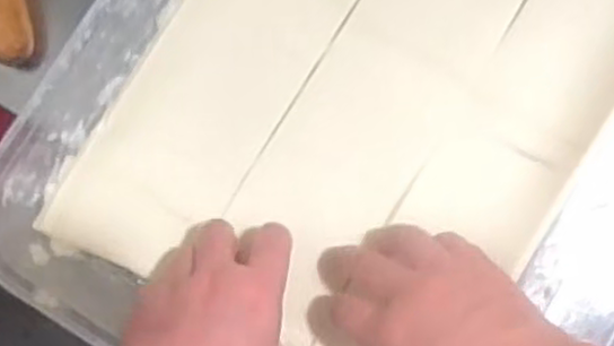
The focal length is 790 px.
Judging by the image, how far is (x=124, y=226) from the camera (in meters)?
0.465

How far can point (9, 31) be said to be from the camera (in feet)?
1.524

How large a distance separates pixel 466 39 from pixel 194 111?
166 millimetres

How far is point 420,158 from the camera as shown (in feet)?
1.511

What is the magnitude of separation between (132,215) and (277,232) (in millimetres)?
93

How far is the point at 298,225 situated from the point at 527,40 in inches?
6.88

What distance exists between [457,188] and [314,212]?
85mm

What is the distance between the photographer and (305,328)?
46.0 cm

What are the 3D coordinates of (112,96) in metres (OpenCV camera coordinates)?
(-0.109, -0.044, 0.454)

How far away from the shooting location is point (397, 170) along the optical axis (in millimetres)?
461

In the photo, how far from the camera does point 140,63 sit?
1.495ft

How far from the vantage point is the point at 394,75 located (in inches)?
18.20

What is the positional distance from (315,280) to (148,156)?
4.70 inches

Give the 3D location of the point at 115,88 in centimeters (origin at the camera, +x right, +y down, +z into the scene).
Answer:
(-10.7, -4.8, 45.3)

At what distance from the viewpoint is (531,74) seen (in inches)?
17.91

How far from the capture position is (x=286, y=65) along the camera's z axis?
18.23 inches

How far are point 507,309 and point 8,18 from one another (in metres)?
0.320

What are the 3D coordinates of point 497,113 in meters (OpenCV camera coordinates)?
(0.113, -0.035, 0.456)
